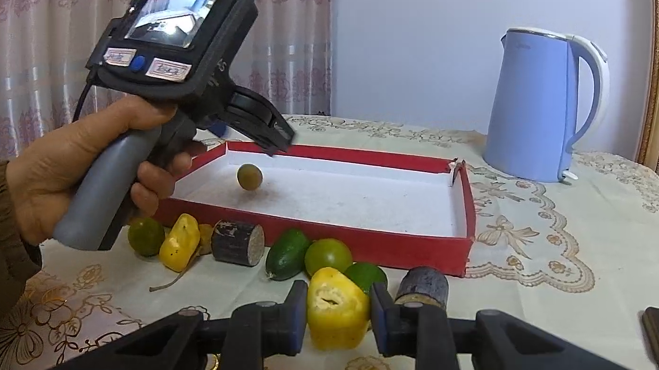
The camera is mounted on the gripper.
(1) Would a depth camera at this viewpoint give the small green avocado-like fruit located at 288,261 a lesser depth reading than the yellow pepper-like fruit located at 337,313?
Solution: No
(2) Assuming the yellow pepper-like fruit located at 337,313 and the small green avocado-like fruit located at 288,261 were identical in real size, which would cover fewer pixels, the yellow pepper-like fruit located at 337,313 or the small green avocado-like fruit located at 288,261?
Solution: The small green avocado-like fruit
